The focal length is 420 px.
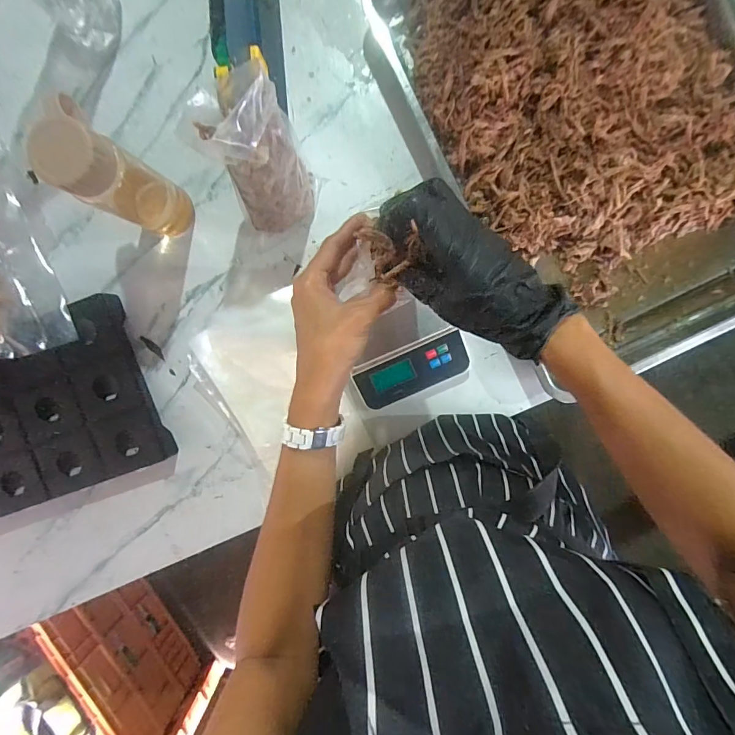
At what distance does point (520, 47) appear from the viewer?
0.51m

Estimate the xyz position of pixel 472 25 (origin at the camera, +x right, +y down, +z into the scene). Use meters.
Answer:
(0.130, -0.424, 0.522)

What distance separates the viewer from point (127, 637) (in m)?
1.20

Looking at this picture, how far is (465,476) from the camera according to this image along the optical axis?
1.272 ft

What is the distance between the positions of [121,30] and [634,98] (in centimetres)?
67.5

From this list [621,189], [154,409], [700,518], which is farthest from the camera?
[154,409]

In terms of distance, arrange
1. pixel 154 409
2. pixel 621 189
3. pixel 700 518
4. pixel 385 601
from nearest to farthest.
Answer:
pixel 385 601
pixel 700 518
pixel 621 189
pixel 154 409

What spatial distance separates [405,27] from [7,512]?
879mm

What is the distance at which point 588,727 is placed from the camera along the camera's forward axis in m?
0.14

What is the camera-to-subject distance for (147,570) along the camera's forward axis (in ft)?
2.06

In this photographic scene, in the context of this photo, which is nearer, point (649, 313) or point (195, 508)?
point (649, 313)

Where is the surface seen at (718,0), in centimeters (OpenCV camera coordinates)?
(41.6, -43.6, 50.1)

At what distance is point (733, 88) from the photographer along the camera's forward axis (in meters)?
0.51

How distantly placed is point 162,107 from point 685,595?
73.9 centimetres

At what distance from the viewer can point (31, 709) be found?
1006mm

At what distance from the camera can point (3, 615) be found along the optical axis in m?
0.65

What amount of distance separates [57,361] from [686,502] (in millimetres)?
708

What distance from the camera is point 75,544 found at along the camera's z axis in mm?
639

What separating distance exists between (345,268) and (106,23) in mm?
558

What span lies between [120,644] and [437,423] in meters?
1.24

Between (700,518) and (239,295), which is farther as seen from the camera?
(239,295)

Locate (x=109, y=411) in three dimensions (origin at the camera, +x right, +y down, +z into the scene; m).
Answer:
(-0.363, 0.062, 0.594)

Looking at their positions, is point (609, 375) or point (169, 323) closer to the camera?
point (609, 375)
